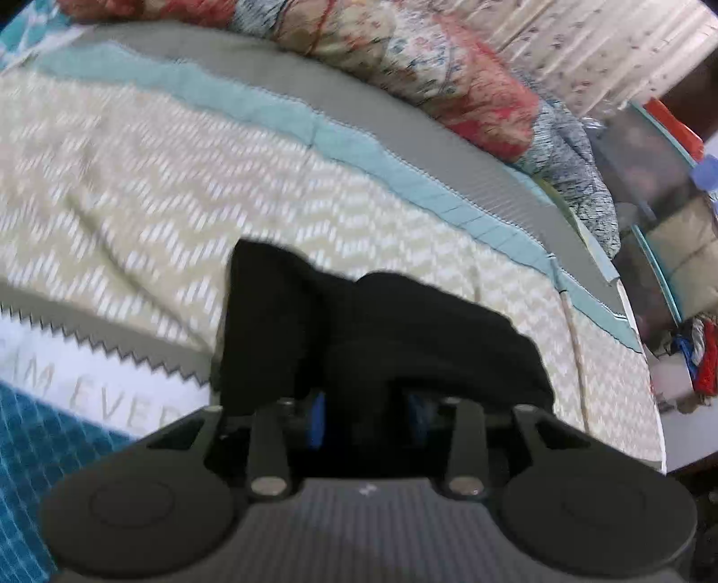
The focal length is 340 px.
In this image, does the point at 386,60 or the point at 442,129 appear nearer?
the point at 386,60

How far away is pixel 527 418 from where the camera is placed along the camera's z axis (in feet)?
0.278

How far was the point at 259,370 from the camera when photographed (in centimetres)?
16.1

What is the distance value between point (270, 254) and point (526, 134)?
0.661 metres

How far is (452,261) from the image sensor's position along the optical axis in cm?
36.4

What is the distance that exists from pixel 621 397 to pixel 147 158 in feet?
2.396

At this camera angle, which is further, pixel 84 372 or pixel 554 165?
pixel 554 165

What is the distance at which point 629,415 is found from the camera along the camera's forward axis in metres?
0.450

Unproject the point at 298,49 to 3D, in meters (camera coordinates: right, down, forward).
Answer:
(-0.112, -0.420, 0.413)

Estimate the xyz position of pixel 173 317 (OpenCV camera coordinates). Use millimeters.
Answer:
(-111, 5, 169)

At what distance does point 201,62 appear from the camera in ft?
0.998

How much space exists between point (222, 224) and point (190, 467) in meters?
0.191

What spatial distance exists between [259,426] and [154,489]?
1.29 inches

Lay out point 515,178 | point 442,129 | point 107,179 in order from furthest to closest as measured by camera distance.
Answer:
point 515,178, point 442,129, point 107,179

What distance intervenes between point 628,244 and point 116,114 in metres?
1.257

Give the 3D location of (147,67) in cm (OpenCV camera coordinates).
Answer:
(-26.4, -28.8, 25.3)

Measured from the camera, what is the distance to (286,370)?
0.537 ft

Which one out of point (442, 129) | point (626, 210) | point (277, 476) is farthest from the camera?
point (626, 210)

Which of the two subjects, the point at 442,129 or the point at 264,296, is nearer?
the point at 264,296

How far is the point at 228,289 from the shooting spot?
0.197m

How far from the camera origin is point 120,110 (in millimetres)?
207

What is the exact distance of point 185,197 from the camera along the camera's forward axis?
211mm

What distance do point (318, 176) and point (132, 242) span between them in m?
0.197
